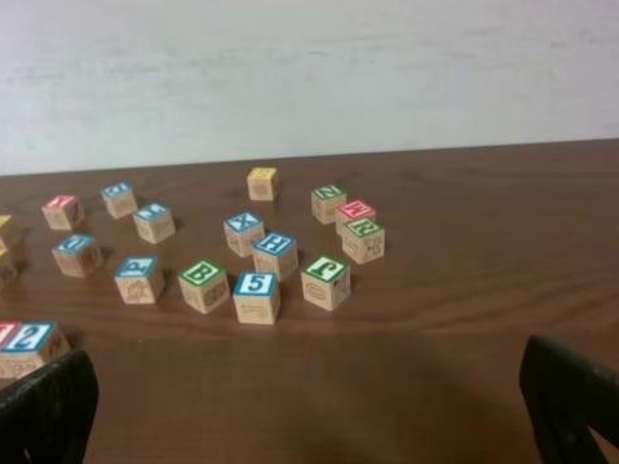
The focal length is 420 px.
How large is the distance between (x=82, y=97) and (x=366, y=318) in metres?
0.504

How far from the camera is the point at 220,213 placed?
0.493m

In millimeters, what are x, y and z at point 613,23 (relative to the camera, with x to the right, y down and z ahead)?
(372, -255, 517)

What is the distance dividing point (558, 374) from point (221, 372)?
257 millimetres

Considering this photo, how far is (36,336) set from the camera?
300 mm

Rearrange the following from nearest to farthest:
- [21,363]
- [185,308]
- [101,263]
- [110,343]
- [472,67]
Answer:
1. [21,363]
2. [110,343]
3. [185,308]
4. [101,263]
5. [472,67]

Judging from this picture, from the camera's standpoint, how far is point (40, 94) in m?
0.572

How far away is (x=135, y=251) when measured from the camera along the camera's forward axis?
0.439 m

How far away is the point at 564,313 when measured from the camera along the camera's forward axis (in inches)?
12.81

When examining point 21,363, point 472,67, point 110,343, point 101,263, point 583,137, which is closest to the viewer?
point 21,363

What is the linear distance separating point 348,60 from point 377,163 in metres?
0.140

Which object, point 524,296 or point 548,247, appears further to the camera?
point 548,247

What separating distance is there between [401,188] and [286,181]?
0.147m

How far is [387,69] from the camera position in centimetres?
54.8

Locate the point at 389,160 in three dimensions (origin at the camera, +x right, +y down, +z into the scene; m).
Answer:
(0.110, -0.098, 0.580)

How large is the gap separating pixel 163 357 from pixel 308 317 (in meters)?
0.116

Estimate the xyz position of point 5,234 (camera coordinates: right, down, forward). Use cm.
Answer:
(-33.5, 0.3, 45.0)

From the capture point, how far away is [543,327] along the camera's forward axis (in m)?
0.316

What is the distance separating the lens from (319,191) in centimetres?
45.6

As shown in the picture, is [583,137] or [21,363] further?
[583,137]

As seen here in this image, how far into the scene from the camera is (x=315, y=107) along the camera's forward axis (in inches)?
22.69

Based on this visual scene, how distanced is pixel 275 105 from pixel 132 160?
0.774ft

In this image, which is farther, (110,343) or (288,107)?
(288,107)
